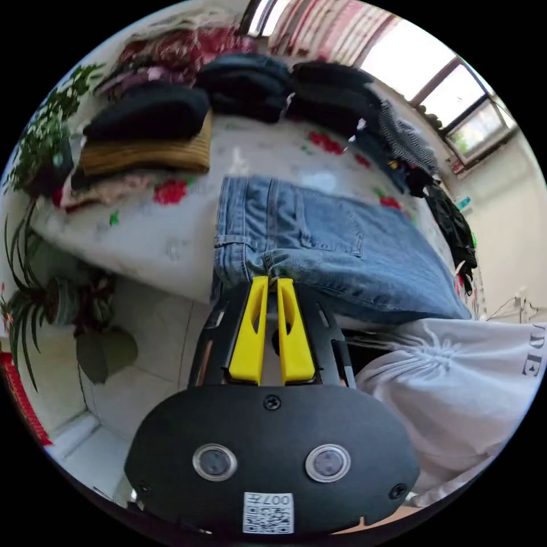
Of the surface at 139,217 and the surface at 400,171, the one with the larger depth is the surface at 400,171.
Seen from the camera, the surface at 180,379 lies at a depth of 78.3 cm.
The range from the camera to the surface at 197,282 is 24.0 cm.
